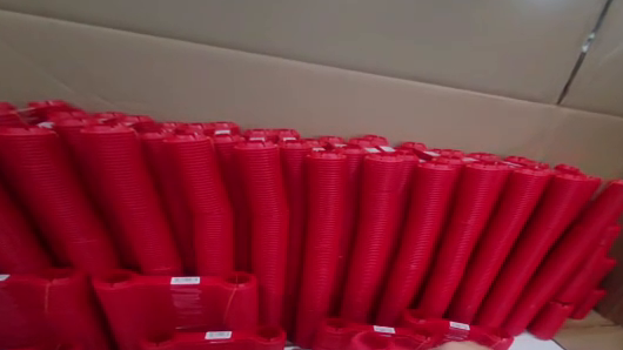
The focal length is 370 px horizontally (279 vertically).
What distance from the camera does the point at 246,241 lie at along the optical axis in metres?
0.414

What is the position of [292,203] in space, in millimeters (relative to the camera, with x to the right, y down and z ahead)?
(-21, 40, 417)

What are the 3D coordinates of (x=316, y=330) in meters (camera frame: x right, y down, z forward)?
(0.002, 0.248, 0.412)

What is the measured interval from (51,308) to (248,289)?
183 mm

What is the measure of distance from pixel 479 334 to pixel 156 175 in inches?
17.31

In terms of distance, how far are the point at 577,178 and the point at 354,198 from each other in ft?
0.916

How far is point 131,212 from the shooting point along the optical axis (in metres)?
0.370

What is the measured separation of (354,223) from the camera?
42.8 centimetres

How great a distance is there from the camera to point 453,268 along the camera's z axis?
0.449m

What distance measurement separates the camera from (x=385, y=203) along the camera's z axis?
41.2cm

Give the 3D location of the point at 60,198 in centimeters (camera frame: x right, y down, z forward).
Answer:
(-21.8, 3.1, 35.9)

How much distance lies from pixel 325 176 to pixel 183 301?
0.744 feet

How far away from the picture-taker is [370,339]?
30.4 centimetres

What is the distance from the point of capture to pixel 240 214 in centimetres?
40.5

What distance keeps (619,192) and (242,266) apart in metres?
0.483

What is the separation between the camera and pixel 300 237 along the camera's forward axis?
0.425 m

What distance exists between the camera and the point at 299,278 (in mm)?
443
